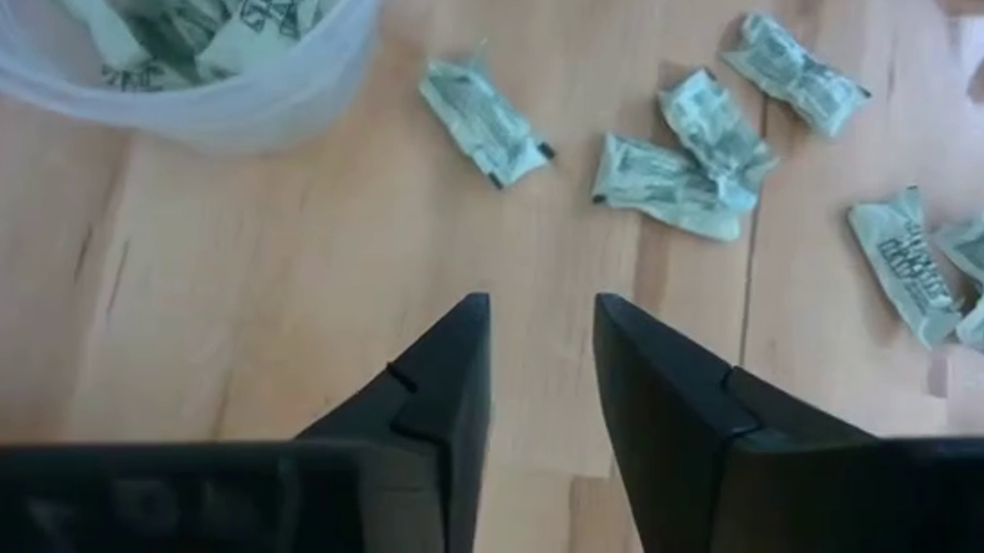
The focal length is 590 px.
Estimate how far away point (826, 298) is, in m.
0.222
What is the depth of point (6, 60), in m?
0.114
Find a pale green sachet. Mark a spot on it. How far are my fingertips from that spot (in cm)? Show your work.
Where the fingertips would meet: pixel (554, 326), depth ≈ 10.9 cm
Pale green sachet: pixel (885, 222), depth ≈ 22.2 cm
Forward = object depth - fingertip depth = 22.2 - 10.9 = 11.3 cm
Right of the fingertips ≈ 13.7 cm
Down from the fingertips ≈ -2.0 cm
Total distance = sqrt(forward^2 + right^2 + down^2) = sqrt(11.3^2 + 13.7^2 + (-2.0)^2) = 17.9 cm
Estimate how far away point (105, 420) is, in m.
0.183
